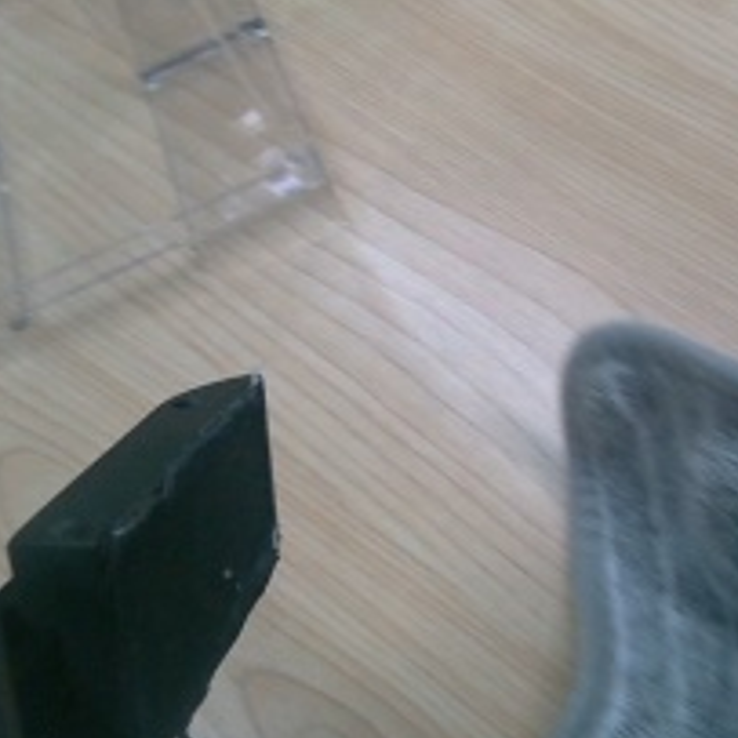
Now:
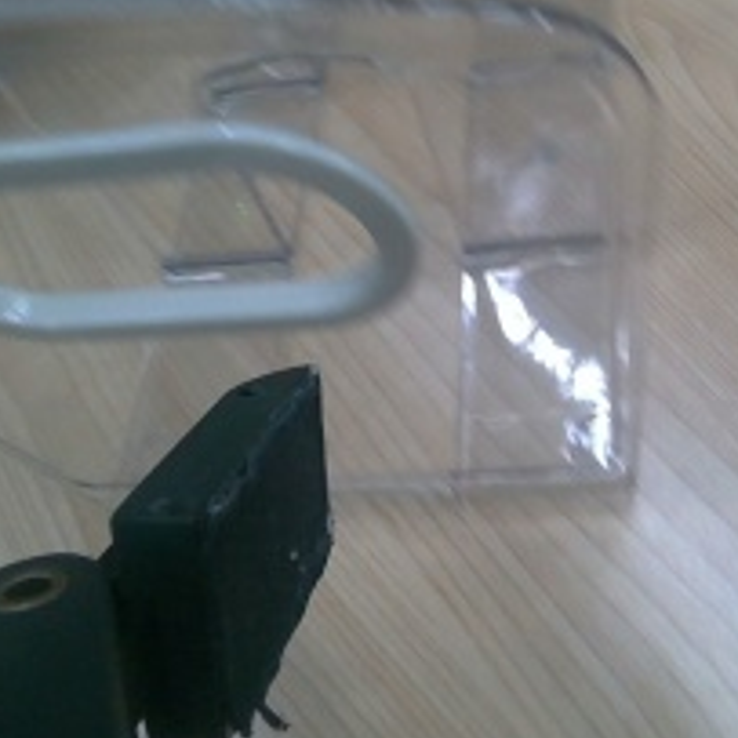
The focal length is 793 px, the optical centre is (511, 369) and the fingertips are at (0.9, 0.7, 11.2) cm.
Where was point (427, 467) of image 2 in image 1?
[144, 226]
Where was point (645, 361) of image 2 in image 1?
[318, 115]
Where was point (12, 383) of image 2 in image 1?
out of view
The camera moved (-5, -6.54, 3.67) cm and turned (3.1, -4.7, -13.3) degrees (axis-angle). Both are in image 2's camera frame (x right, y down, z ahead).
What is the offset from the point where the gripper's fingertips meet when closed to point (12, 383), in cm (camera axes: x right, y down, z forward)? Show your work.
In image 1: out of view, so can't triangulate
Depth ≈ 24.0 cm
Right of the camera = (x - centre x) * depth / focal length = (12 - 511) * 24.0 / 793 = -15.1 cm
Down from the camera = (y - centre y) * depth / focal length = (383 - 369) * 24.0 / 793 = 0.4 cm
Offset = (right, down, depth) - fingertips = (-15.1, 0.4, 24.0) - (0.9, 0.7, 11.2) = (-16.0, -0.3, 12.8) cm
Would the fingertips close on that exact spot? no
